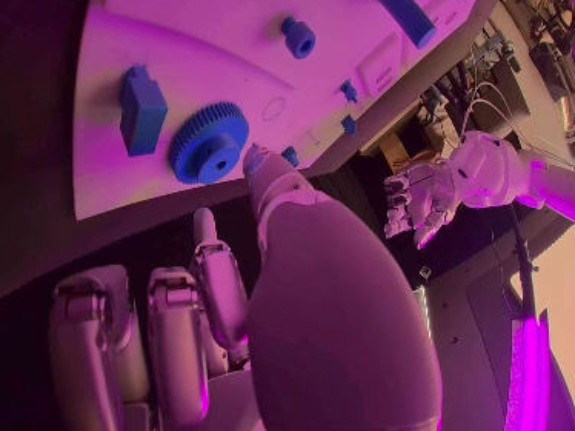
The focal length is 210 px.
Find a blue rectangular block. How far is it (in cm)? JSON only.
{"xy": [140, 108], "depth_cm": 6.1}
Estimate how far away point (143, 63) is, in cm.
6.8
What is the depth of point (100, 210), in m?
0.127
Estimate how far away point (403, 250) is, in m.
2.380
